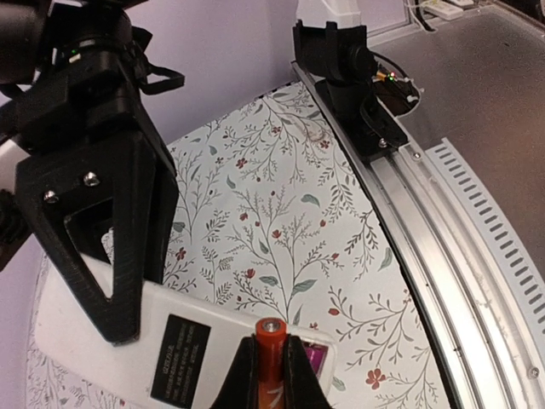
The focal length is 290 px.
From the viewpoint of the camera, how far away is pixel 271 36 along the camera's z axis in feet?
1.613

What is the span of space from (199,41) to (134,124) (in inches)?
17.84

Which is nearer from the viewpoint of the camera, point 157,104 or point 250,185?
point 250,185

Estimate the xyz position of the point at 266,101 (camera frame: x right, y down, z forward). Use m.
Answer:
(-0.005, -0.178, 0.507)

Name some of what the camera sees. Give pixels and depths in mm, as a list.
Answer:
- orange battery (271, 333): 88 mm
- remote control (225, 328): 99 mm
- dark label (180, 356): 95 mm

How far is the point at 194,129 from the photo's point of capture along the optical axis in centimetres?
59.7

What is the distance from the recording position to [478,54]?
1.235 feet

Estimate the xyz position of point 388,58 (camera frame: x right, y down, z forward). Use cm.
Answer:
(21.2, -25.3, 44.8)

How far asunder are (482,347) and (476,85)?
36.7 cm

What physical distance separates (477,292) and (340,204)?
0.184 metres

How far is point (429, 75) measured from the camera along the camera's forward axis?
39.2 cm

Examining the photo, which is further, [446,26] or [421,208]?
[446,26]

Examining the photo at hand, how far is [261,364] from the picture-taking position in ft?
0.289

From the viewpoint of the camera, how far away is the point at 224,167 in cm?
45.0

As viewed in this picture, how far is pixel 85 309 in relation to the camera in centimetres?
9.3

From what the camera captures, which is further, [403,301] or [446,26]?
[446,26]

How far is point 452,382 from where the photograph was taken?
18.9cm

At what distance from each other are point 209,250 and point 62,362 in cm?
28.3
